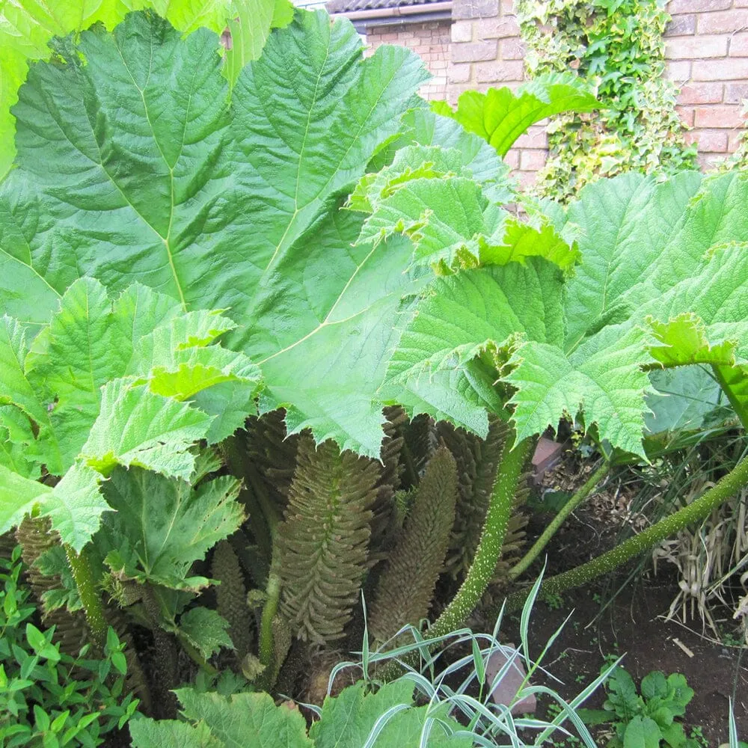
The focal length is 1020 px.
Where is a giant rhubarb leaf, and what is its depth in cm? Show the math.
Position in the image: (519, 107)
Opposite edges: (440, 113), (589, 92)
Apparent span = √((589 - 440)² + (113 - 92)²) = 150 px
Real span ≈ 31.9 cm
Distance = focal length · real span / apparent span = 1020 · 31.9 / 150 = 216.9 cm
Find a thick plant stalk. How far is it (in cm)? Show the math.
Position in the image: (487, 540)
Opposite edges: (448, 633), (527, 438)
Apparent span = √((527 - 448)² + (633 - 438)²) = 210 px
Real span ≈ 34.4 cm
Distance = focal length · real span / apparent span = 1020 · 34.4 / 210 = 167.1 cm
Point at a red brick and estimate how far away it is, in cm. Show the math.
Position in the image: (696, 47)
Opposite edges: (665, 49), (726, 44)
Apparent span = √((726 - 665)² + (49 - 44)²) = 61 px
Real span ≈ 22.2 cm
Distance = focal length · real span / apparent span = 1020 · 22.2 / 61 = 371.2 cm
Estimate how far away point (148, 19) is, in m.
1.85
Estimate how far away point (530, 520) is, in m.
2.25
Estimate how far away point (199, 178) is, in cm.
192.5
